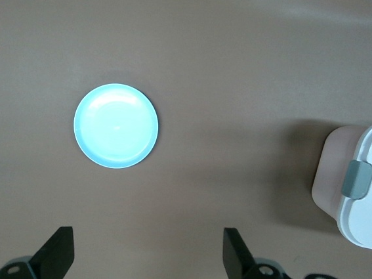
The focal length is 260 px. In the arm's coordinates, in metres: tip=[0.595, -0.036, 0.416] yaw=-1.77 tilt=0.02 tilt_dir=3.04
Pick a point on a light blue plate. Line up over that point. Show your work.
Light blue plate: at (115, 125)
Spot straight below the gripper: (159, 153)
Offset right in the picture ≈ -0.097 m
Offset up in the picture ≈ 0.066 m
Picture right, in the arm's axes = (cos(yaw), sin(yaw)) = (cos(-1.77), sin(-1.77)) = (-0.198, -0.980)
Picture up, in the arm's axes = (-sin(yaw), cos(yaw)) = (0.980, -0.198)
Move = offset right * picture right + offset up * picture up = -0.097 * (-0.198, -0.980) + 0.066 * (0.980, -0.198) = (0.084, 0.082) m
Goal = tip + move = (0.595, -0.036) + (0.084, 0.082) = (0.679, 0.046) m
Length of the move = sqrt(0.084^2 + 0.082^2) = 0.117 m
Already lined up (within 0.02 m)? 0.117 >= 0.02, so no
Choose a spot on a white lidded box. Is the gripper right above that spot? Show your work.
White lidded box: at (355, 182)
Spot straight below the gripper: (159, 153)
Offset right in the picture ≈ 0.335 m
Offset up in the picture ≈ -0.033 m
Picture right, in the arm's axes = (cos(yaw), sin(yaw)) = (cos(-1.77), sin(-1.77)) = (-0.198, -0.980)
Picture up, in the arm's axes = (-sin(yaw), cos(yaw)) = (0.980, -0.198)
Move = offset right * picture right + offset up * picture up = 0.335 * (-0.198, -0.980) + (-0.033) * (0.980, -0.198) = (-0.099, -0.322) m
Goal = tip + move = (0.595, -0.036) + (-0.099, -0.322) = (0.496, -0.358) m
Length of the move = sqrt((-0.099)^2 + (-0.322)^2) = 0.337 m
Lined up (within 0.02 m)? 0.337 >= 0.02, so no
